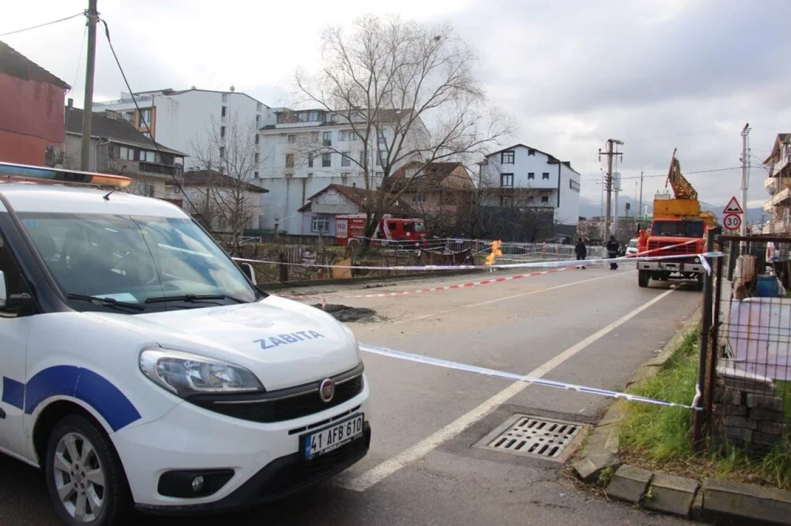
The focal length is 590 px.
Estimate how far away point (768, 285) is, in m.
5.855
